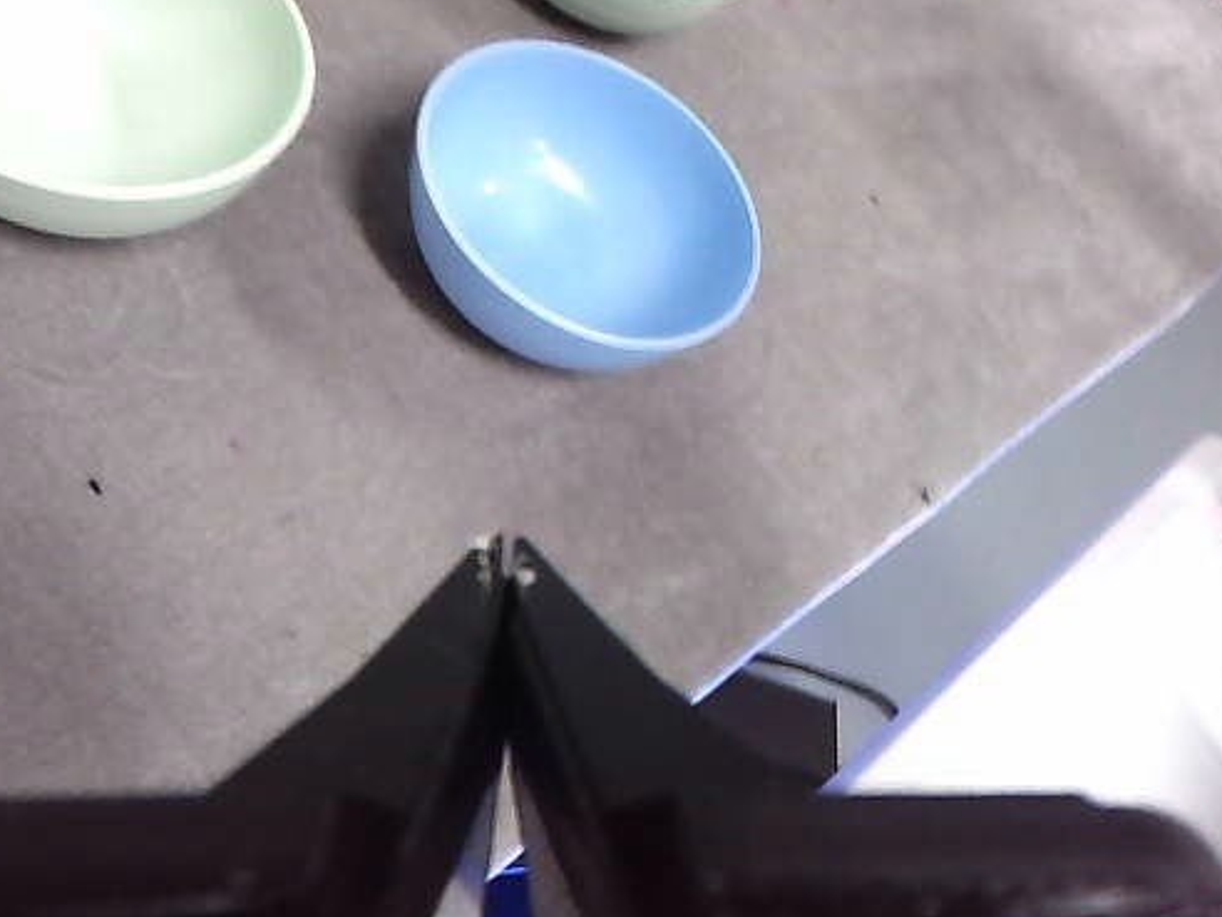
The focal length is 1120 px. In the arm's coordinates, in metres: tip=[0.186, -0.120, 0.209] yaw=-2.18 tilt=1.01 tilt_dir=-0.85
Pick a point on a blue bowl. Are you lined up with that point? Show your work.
Blue bowl: pixel (587, 224)
Spot straight below the gripper: (215, 886)
Error right in the image ≈ 0.111 m
Error up in the image ≈ 0.250 m
Image right, in the arm's axes = (cos(yaw), sin(yaw)) = (cos(-2.18), sin(-2.18)) = (-0.572, -0.820)
Image up, in the arm's axes = (-sin(yaw), cos(yaw)) = (0.820, -0.572)
Move = error right × image right + error up × image up = 0.111 × (-0.572, -0.820) + 0.250 × (0.820, -0.572) = (0.142, -0.234) m
Target = tip + move = (0.186, -0.120) + (0.142, -0.234) = (0.328, -0.354) m
Length of the move = √(0.142² + (-0.234)²) = 0.274 m
Lined up (within 0.02 m)? 0.274 ≥ 0.02, so no
